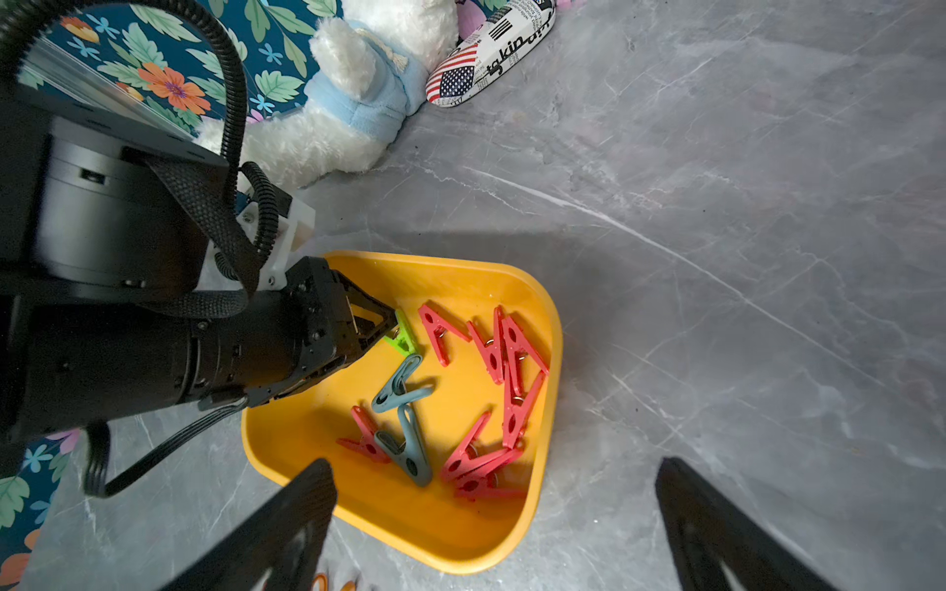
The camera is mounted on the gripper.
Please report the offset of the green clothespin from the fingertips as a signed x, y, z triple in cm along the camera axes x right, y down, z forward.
-7.3, -0.7, 20.1
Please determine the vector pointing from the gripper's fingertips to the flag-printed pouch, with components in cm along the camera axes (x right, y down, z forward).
0.4, -27.4, 24.7
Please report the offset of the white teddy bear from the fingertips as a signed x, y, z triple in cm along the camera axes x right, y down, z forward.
-12.6, -22.0, 22.8
